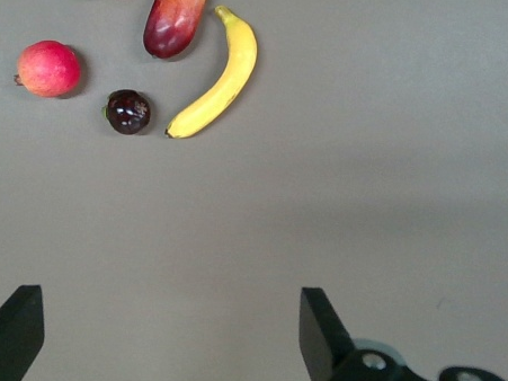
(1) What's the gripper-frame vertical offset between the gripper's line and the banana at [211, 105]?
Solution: 77 mm up
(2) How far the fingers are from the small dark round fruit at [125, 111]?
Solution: ~433 mm
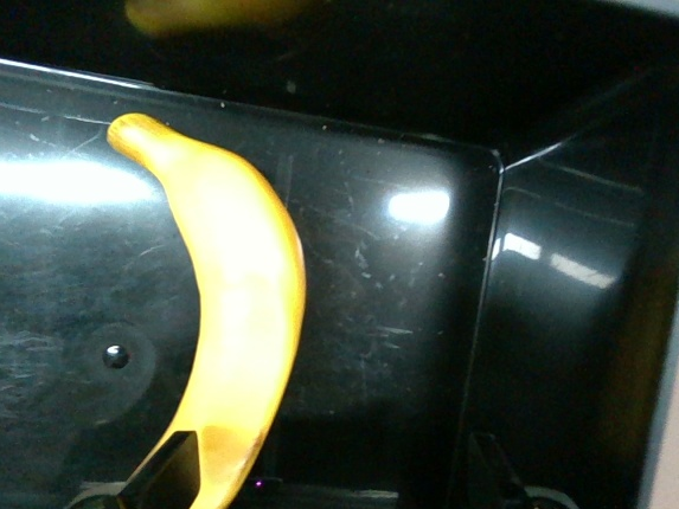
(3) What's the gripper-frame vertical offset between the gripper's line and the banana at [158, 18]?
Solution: 143 mm up
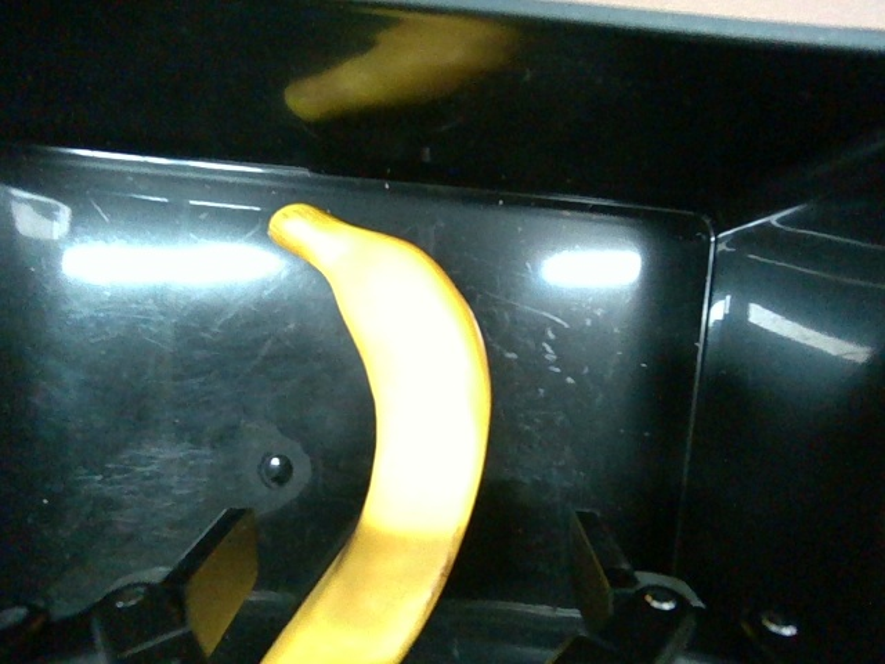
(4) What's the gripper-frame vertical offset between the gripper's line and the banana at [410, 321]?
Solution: 68 mm up
